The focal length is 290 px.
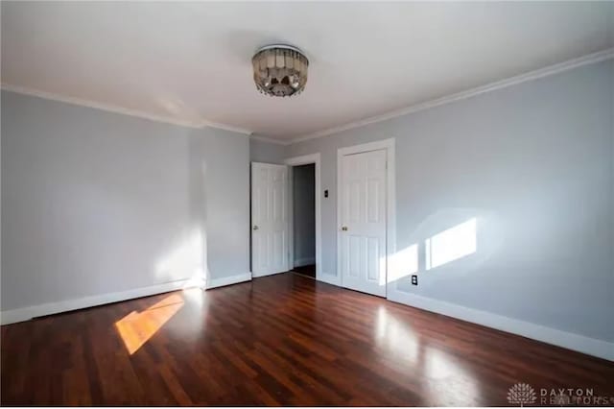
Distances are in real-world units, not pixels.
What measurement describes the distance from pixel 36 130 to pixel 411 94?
4195 mm

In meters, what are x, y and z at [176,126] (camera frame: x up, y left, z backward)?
(1.15, 1.93, -4.32)

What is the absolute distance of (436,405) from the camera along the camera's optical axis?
1.81 metres

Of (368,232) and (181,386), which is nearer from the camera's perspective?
(181,386)

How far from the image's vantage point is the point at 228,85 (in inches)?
119

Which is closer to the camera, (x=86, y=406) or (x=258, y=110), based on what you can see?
(x=86, y=406)

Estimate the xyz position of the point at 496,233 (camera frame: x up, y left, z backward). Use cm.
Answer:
(-30, -193, -299)

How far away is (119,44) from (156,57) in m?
0.27

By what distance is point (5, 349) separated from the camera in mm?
2533

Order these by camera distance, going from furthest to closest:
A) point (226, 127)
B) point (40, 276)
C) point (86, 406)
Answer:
point (226, 127) > point (40, 276) > point (86, 406)

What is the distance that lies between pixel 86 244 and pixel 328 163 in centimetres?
346

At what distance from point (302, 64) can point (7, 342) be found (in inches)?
142

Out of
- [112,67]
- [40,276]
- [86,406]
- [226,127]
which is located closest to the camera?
[86,406]

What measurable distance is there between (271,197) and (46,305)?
333cm

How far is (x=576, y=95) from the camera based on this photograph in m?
2.55

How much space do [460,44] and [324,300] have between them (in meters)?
3.13

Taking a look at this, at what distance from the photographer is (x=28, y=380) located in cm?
209

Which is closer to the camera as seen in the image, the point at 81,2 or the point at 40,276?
the point at 81,2

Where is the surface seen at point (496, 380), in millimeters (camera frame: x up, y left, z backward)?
(-1256, -1352, -2092)

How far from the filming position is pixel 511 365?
230cm

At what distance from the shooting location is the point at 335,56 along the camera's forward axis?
8.01 ft

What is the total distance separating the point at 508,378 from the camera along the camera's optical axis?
212 cm

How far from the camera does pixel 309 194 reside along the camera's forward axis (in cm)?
625
